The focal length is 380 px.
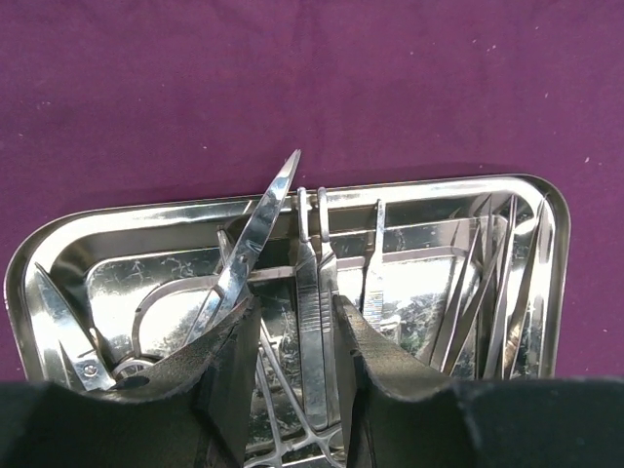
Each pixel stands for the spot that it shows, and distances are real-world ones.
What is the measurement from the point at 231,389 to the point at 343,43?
13.7 cm

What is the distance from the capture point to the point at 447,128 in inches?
6.84

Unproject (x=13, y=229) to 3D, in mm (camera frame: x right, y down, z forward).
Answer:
(-117, -3, 143)

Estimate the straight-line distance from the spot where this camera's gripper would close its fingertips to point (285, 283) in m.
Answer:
0.023

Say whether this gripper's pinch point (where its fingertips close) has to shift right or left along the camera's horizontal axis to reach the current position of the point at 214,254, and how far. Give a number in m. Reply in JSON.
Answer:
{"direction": "left", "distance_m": 0.036}

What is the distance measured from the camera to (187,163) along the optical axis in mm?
153

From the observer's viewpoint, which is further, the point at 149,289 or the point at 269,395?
the point at 269,395

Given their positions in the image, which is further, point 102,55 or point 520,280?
point 520,280

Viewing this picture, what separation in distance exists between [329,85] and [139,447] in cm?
14.4

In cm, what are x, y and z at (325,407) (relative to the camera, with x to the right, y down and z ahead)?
(0.3, 8.5, 18.9)

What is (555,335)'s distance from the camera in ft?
0.679

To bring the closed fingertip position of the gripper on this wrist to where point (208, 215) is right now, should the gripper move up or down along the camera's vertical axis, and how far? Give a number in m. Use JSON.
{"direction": "up", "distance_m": 0.033}

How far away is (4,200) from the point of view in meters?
0.141

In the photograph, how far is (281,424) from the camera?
0.609 ft

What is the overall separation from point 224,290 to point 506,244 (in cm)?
13.8

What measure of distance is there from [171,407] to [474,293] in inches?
6.77

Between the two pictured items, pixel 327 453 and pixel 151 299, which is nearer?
pixel 151 299

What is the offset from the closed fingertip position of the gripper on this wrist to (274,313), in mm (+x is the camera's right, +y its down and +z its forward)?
(-12, 10, 24)

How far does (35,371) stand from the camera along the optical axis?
153 mm

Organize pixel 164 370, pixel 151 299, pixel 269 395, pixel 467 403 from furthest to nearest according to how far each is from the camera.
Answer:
pixel 269 395, pixel 151 299, pixel 164 370, pixel 467 403

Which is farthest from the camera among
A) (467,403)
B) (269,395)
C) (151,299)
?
(269,395)

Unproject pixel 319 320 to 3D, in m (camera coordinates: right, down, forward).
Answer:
(0.000, 0.039, 0.177)

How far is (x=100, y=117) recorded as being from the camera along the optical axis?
14.2 centimetres

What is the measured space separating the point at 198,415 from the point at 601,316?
0.243m

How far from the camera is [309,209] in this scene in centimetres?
16.5

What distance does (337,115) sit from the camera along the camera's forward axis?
16.2cm

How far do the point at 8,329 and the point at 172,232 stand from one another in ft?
0.247
